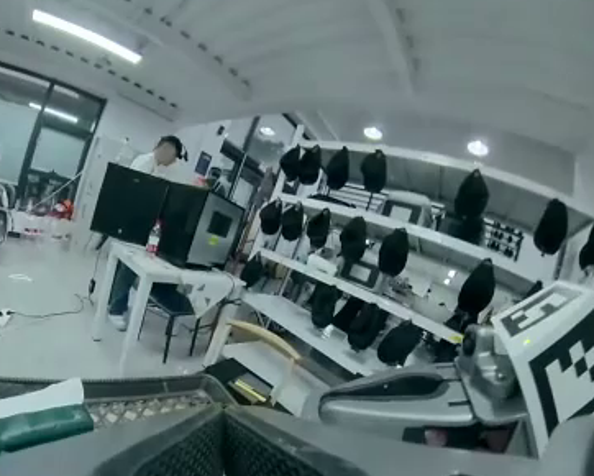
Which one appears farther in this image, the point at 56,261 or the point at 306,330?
the point at 56,261

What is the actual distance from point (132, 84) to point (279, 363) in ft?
15.203

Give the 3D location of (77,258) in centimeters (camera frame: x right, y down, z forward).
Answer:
(-285.9, 15.8, 244.1)

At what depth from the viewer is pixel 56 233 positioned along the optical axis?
8.311ft

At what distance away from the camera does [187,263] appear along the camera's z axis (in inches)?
56.05

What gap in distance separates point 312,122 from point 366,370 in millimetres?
6691

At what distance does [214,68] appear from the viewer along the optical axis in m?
2.551

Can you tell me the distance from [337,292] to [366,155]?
87.7 centimetres

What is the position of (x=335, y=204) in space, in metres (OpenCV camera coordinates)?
(0.239, -0.208, 1.607)

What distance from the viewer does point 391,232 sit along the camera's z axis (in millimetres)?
1480

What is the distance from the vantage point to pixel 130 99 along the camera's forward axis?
3380mm

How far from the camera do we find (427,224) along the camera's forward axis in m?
1.521

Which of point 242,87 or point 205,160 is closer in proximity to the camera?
point 242,87

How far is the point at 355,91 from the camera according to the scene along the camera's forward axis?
2.484 meters

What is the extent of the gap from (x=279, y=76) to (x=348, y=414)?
3197 millimetres

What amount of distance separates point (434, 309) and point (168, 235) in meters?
1.613

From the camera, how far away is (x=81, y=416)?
0.678 ft

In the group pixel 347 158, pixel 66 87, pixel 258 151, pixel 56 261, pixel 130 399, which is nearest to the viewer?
pixel 130 399

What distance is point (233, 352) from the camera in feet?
5.673

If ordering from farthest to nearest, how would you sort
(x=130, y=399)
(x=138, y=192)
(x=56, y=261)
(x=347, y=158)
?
(x=56, y=261), (x=347, y=158), (x=138, y=192), (x=130, y=399)

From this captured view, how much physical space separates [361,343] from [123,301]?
1780 millimetres

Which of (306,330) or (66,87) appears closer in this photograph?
(306,330)

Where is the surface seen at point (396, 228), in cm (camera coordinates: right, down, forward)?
(52.2, -5.5, 135.5)
